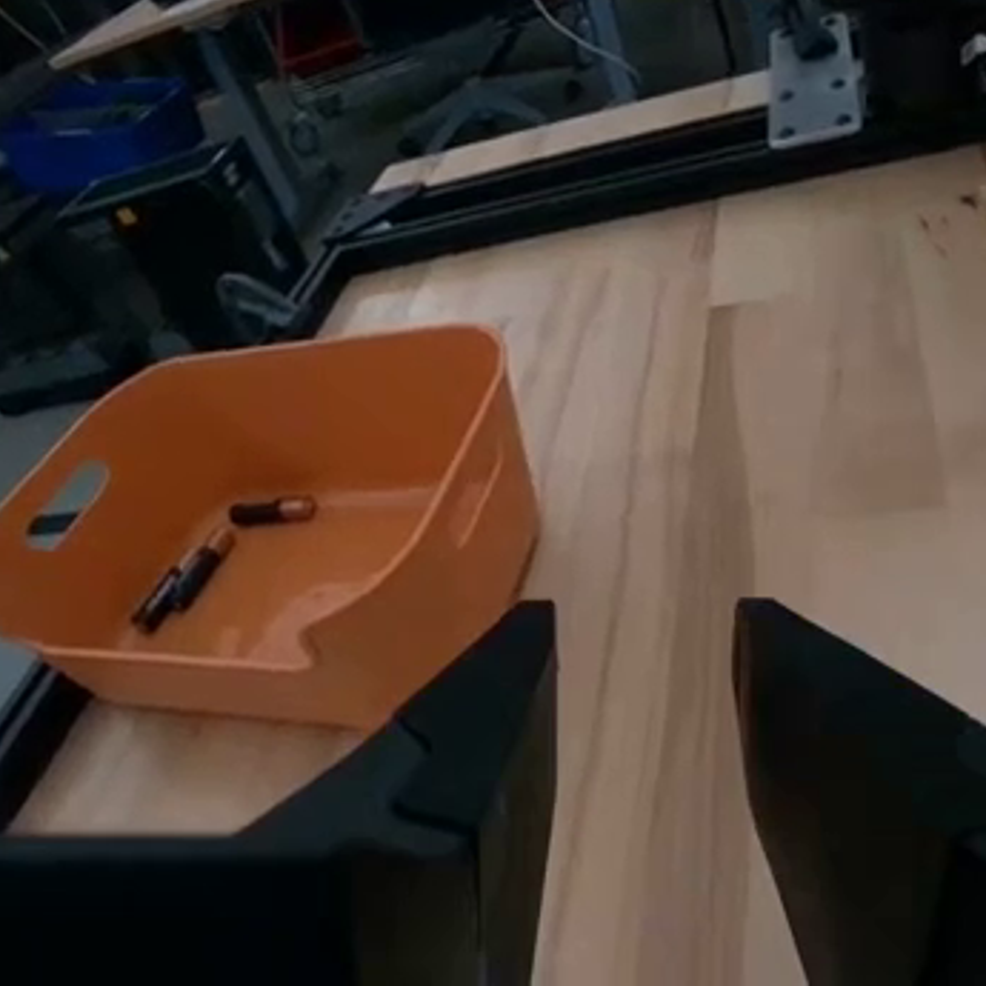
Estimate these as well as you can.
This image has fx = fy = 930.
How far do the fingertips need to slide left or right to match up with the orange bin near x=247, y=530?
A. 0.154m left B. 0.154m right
A
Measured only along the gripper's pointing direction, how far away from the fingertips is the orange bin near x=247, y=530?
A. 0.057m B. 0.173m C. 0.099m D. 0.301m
D
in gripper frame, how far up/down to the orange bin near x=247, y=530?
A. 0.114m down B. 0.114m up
A
